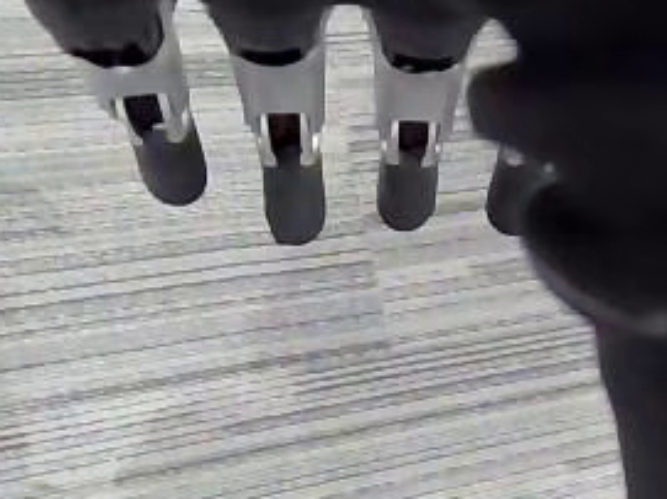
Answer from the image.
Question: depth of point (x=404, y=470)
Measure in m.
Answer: 0.565 meters

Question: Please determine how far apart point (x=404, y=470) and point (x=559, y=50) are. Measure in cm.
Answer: 53.7 centimeters

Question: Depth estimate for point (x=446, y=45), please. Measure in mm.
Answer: 133 millimeters

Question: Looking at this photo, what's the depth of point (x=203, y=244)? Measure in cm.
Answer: 59.5 centimeters

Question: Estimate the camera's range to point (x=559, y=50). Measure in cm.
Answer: 6.4 centimeters

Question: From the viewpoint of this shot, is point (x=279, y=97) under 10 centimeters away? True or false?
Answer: false

